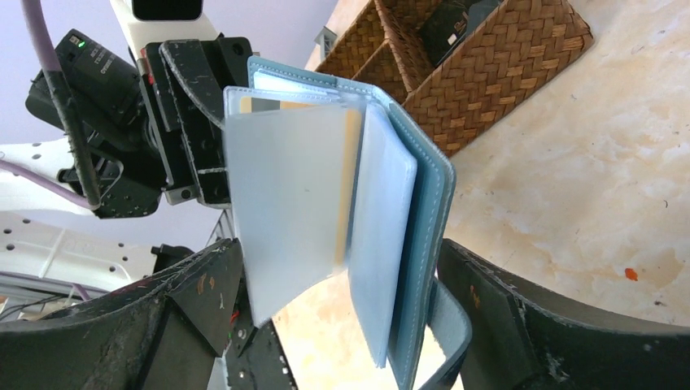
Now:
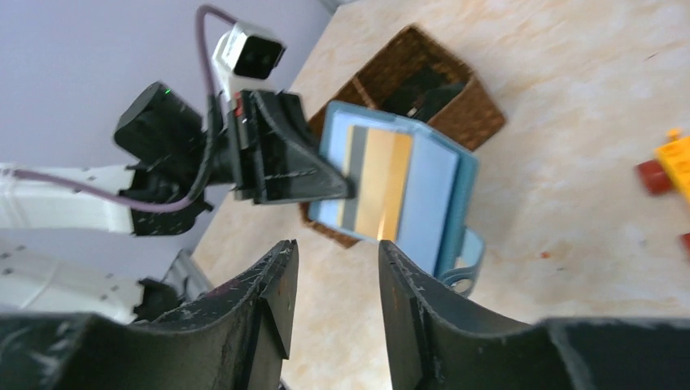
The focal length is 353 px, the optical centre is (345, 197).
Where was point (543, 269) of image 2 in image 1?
[626, 297]
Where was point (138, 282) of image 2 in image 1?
[152, 250]
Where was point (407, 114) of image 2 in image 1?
[443, 45]
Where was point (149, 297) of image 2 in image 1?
[165, 264]
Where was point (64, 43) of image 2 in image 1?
out of view
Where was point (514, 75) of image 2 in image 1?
out of view
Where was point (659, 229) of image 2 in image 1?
out of view
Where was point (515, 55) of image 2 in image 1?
out of view
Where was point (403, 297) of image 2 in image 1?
on the gripper
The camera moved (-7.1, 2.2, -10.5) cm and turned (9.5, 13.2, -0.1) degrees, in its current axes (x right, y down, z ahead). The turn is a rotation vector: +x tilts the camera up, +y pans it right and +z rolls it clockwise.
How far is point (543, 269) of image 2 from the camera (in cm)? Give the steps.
Match in image 1: (626, 297)
Lens distortion: small
With the camera's turn undone = (626, 297) rotated by (-9.5, -13.2, 0.1) degrees = (523, 345)
Parallax in y = 345 − 269 = 76 px
Pixels from centre = 345 − 197 = 148 px
Depth = (focal length × move down − pixels from centre × move ahead) / parallax = (353 × 2.2 − 148 × (-10.5)) / 76 = (776.6 − (-1554)) / 76 = 2330.6 / 76 = 30.7 cm
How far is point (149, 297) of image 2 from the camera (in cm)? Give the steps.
Match in image 1: (165, 264)
Lens distortion: small
With the camera's turn undone = (165, 264) rotated by (-9.5, -13.2, 0.1) degrees = (32, 345)
Parallax in x = 32 − 149 = -117 px
Pixels from centre = 32 − 345 = -313 px
Depth = (focal length × move right − pixels from centre × move ahead) / parallax = (353 × (-7.1) − (-313) × (-10.5)) / (-117) = (-2506.3 − 3286.5) / (-117) = -5792.8 / (-117) = 49.5 cm
